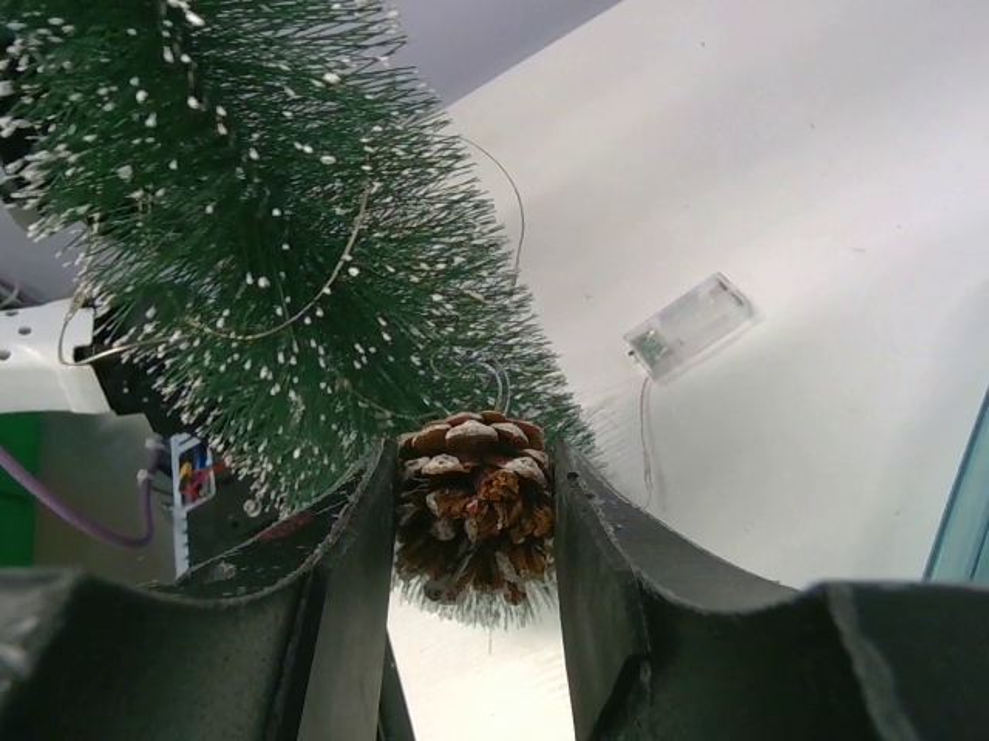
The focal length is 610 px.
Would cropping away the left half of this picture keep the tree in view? No.
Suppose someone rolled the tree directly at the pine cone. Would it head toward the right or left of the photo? Right.
